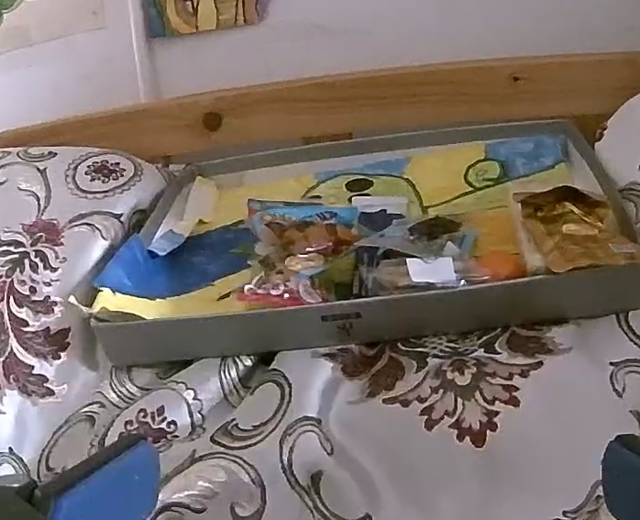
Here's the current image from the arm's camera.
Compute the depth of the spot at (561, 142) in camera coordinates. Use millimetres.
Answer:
I'd estimate 570mm.
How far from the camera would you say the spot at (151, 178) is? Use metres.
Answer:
About 0.609m from the camera.
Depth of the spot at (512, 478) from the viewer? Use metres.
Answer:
0.320m, roughly.
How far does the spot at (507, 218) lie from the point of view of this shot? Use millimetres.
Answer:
Roughly 500mm.
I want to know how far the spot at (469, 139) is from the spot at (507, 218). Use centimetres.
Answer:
It's about 12.6cm.
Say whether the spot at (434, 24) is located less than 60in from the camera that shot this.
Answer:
Yes.
